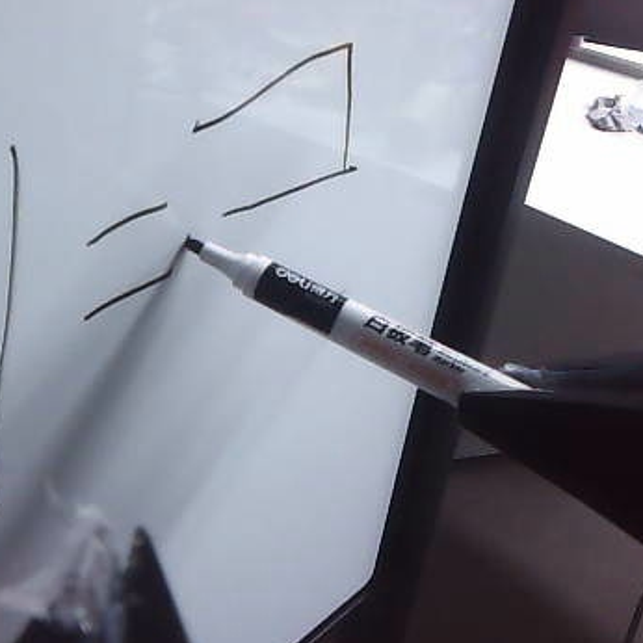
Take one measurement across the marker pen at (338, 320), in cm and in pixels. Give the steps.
Actual size ≈ 10.6 cm
Opposite edges: (186, 245), (478, 389)
Size in pixels = √((478 − 186)² + (389 − 245)²) = 326 px
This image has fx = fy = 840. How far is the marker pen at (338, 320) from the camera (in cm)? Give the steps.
Distance = focal length × actual size ÷ size in pixels = 840 × 10.6 ÷ 326 = 27.3 cm
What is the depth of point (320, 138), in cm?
32.7
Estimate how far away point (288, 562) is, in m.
0.458
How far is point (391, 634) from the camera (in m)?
0.599
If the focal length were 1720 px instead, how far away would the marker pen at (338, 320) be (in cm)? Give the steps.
Distance = focal length × actual size ÷ size in pixels = 1720 × 10.6 ÷ 326 = 55.9 cm
